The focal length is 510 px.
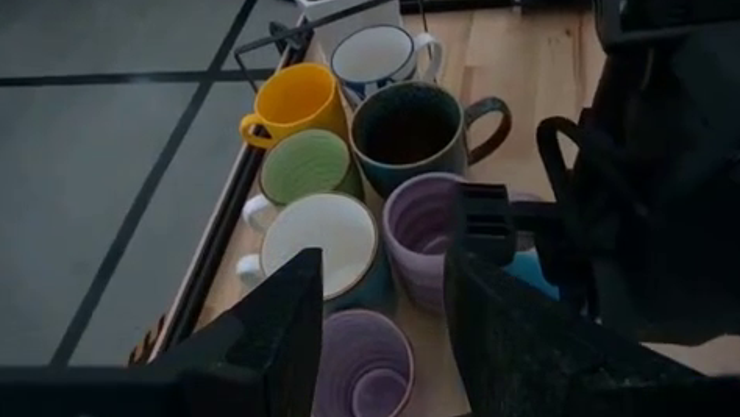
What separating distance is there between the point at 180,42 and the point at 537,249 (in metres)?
2.490

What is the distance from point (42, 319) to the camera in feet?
5.435

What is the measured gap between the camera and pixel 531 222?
0.277 m

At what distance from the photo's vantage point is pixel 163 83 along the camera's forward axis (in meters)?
2.246

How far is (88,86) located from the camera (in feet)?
7.762

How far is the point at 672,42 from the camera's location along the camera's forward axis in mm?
171

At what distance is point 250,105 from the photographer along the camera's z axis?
2026 millimetres

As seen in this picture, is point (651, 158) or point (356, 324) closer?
point (651, 158)

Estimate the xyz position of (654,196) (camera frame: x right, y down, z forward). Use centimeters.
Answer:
(9.5, -0.4, 17.2)

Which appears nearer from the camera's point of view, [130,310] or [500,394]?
[500,394]

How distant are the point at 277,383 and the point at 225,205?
0.585m

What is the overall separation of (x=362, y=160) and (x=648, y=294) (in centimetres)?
25.7

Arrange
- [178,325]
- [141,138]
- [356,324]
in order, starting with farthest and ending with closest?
[141,138] → [178,325] → [356,324]

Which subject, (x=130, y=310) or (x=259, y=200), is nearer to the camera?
(x=259, y=200)

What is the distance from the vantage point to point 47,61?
2.584m

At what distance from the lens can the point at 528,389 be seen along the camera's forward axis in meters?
0.072

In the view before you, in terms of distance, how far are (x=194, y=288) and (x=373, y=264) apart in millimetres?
286

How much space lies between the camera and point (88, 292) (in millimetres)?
1675

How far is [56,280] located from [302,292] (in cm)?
200.1

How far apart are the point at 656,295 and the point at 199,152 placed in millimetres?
1923

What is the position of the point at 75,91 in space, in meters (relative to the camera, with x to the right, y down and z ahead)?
(-1.440, -0.572, 2.364)

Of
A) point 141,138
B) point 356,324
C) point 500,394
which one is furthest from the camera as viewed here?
point 141,138

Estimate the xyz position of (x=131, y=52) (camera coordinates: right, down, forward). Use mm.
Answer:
(-1202, -787, 2449)
